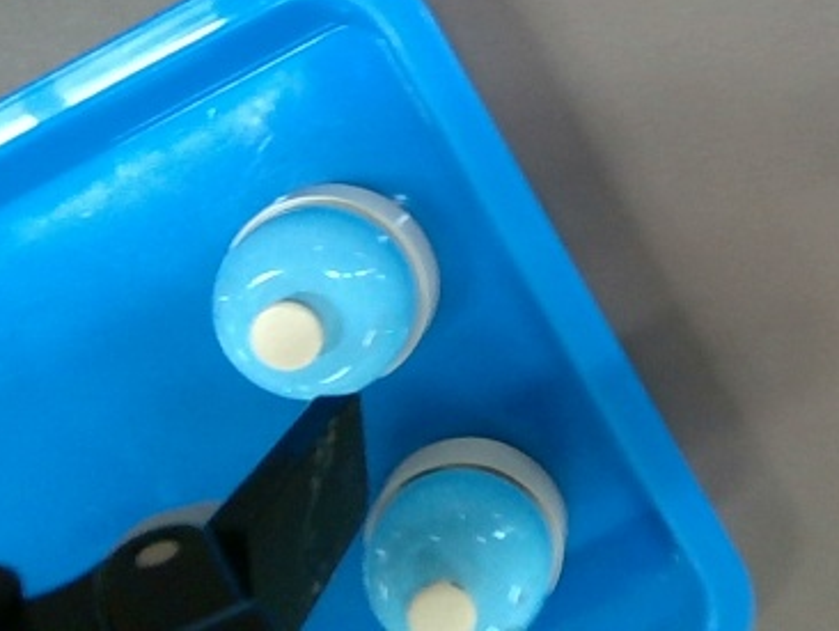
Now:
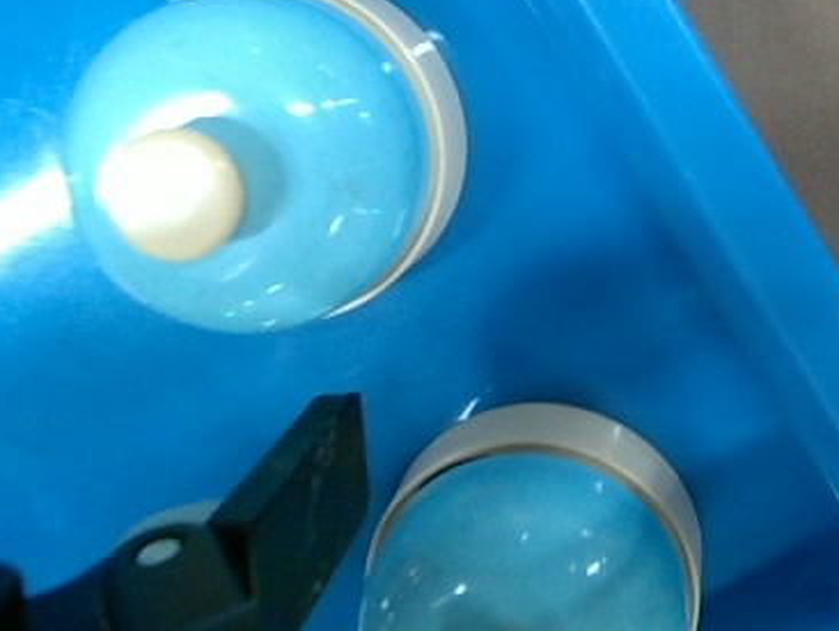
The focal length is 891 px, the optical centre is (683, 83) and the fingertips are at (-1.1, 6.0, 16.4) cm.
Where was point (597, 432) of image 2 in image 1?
[509, 458]
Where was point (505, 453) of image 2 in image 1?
[455, 469]
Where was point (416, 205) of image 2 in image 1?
[412, 324]
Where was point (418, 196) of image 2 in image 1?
[413, 319]
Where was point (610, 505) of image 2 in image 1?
[514, 504]
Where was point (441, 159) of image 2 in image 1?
[426, 295]
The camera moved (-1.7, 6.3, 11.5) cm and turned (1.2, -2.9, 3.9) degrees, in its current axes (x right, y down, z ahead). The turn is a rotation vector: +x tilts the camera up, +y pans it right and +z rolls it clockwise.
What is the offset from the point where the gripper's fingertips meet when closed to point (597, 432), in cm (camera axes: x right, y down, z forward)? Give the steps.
In image 1: (509, 458)
Lens distortion: small
Corrected for the turn = (509, 458) rotated by (-1.2, 2.9, -3.9) degrees = (580, 487)
Shift in y = 487 - 432 = 55 px
Pixels from centre = 487 - 83 = 404 px
Depth = (focal length * move down - pixels from centre * move ahead) / shift = (891 * 6.3 - 404 * 11.5) / 55 = (5613.3 - 4646) / 55 = 967.3 / 55 = 17.6 cm
Right of the camera = (x - centre x) * depth / focal length = (597 - 683) * 17.6 / 891 = -1.7 cm
Down from the camera = (y - centre y) * depth / focal length = (432 - 83) * 17.6 / 891 = 6.9 cm
Offset = (right, down, depth) - fingertips = (-1.7, 6.9, 17.6) - (-1.1, 6.0, 16.4) = (-0.6, 0.9, 1.2) cm
Between the fingers? maybe
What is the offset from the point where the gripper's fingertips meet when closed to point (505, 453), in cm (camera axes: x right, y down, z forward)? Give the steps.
In image 1: (455, 469)
Lens distortion: too large to triangulate
Estimated depth: about 15.9 cm
Right of the camera = (x - centre x) * depth / focal length = (505 - 683) * 15.9 / 891 = -3.2 cm
Down from the camera = (y - centre y) * depth / focal length = (453 - 83) * 15.9 / 891 = 6.6 cm
Offset = (right, down, depth) - fingertips = (-3.2, 6.6, 15.9) - (-1.1, 6.0, 16.4) = (-2.1, 0.6, -0.5) cm
Between the fingers? maybe
